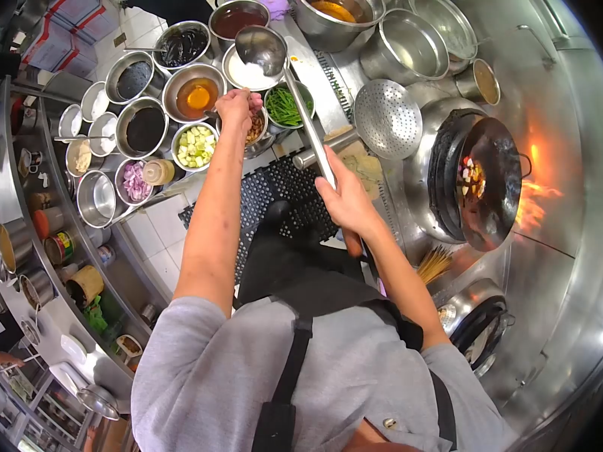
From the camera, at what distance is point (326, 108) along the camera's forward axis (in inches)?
21.85

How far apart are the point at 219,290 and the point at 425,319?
1.104ft

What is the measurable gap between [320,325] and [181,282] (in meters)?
0.201

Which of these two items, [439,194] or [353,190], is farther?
[439,194]

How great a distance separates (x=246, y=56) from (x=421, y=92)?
572mm

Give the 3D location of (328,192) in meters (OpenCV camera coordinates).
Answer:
(0.044, -0.054, 0.369)

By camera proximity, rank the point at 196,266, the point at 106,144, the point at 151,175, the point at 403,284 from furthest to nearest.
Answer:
the point at 106,144 > the point at 151,175 > the point at 403,284 > the point at 196,266

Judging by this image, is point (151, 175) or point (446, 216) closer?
point (151, 175)

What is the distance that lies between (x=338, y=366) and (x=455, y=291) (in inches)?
33.73

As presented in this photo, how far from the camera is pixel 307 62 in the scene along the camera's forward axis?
0.503 metres

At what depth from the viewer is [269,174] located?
1.262 meters

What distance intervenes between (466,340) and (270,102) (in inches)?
46.03

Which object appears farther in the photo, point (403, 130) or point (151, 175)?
point (403, 130)

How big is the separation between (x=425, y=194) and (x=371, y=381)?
60.1 centimetres

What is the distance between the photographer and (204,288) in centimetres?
28.7

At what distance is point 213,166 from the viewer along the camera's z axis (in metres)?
0.375

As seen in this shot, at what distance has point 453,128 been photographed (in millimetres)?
544

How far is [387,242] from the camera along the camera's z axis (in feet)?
1.143

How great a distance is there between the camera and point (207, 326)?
23.2cm

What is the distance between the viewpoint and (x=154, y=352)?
0.631 ft

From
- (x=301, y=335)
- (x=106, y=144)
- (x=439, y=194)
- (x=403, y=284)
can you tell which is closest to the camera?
(x=301, y=335)

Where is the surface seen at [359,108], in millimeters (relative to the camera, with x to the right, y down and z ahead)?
(168, -328, 576)

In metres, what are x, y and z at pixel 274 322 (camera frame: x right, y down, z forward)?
(-0.032, 0.118, 0.264)
